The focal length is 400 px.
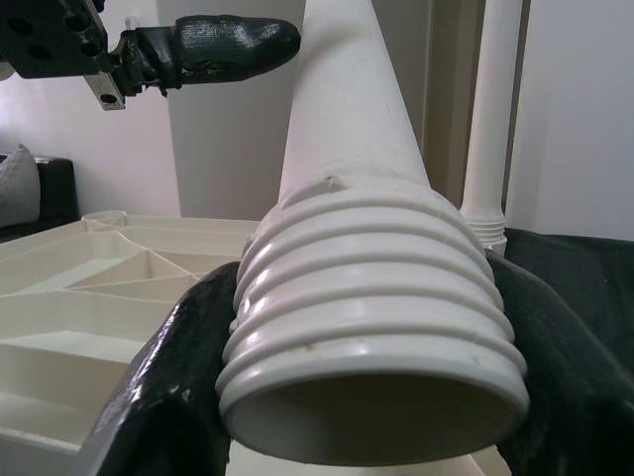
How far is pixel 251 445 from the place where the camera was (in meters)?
0.07

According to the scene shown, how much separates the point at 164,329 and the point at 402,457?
46mm

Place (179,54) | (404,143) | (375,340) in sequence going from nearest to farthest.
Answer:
(375,340) → (404,143) → (179,54)

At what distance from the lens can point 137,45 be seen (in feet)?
0.48

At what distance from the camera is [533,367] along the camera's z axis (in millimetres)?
61

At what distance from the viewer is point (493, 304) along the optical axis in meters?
0.06

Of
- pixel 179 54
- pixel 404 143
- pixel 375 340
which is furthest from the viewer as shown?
pixel 179 54

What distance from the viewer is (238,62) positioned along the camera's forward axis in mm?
144

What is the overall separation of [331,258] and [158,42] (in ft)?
0.42

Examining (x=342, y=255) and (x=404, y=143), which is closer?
(x=342, y=255)

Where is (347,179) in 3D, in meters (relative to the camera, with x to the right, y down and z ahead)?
(0.005, -0.009, 0.068)

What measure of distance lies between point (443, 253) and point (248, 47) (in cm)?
11.5

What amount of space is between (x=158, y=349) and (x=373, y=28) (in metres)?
0.14

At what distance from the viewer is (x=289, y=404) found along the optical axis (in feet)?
0.21

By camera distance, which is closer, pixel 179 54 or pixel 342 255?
pixel 342 255

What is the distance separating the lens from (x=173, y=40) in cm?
14.6

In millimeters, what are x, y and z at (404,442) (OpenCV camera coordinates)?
(15, 36, 69)

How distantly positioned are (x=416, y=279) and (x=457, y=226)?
1.6 centimetres

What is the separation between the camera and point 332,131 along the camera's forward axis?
0.09 meters

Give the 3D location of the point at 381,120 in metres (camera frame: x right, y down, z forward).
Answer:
(0.015, -0.026, 0.094)

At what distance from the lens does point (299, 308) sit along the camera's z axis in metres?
0.06

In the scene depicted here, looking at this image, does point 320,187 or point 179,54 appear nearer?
point 320,187
